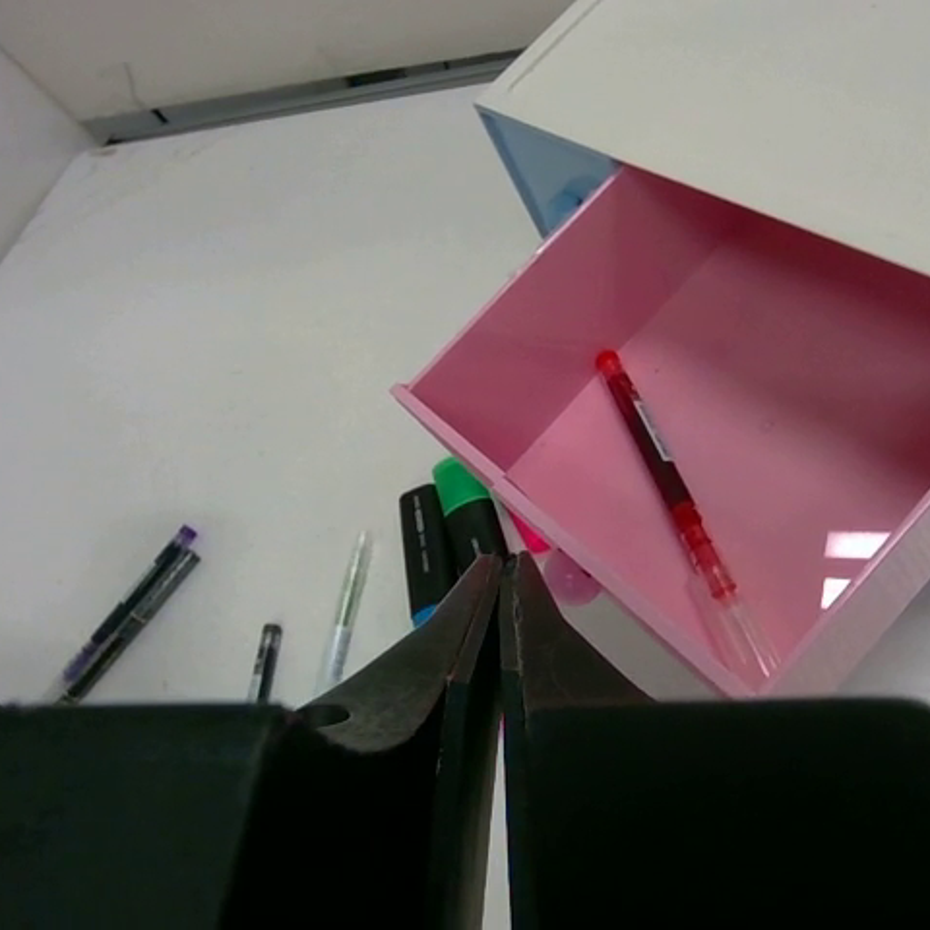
With respect to the fingers, the red pen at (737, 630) is located on the right.
Measured against the claw, the pink drawer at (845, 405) lies right.
